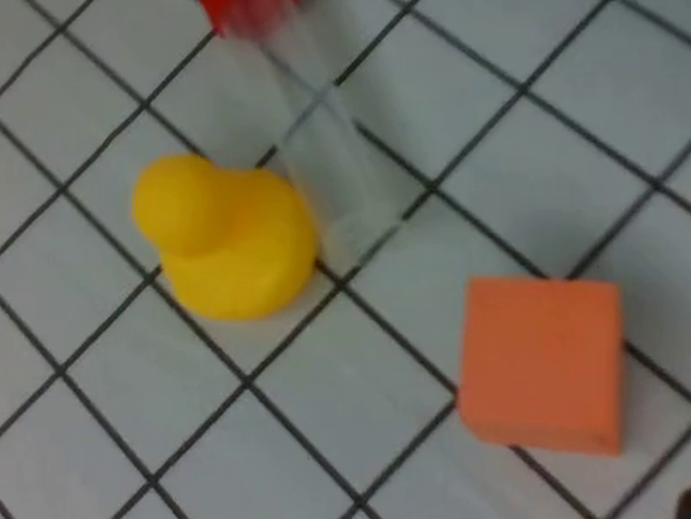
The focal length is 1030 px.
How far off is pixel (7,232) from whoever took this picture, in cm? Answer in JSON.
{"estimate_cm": 36.4}
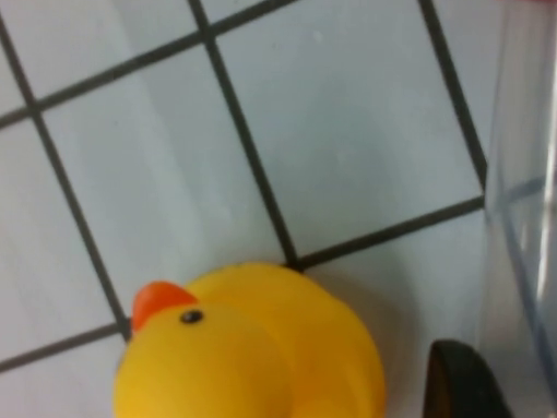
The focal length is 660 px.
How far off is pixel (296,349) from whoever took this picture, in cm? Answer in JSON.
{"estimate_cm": 13.0}
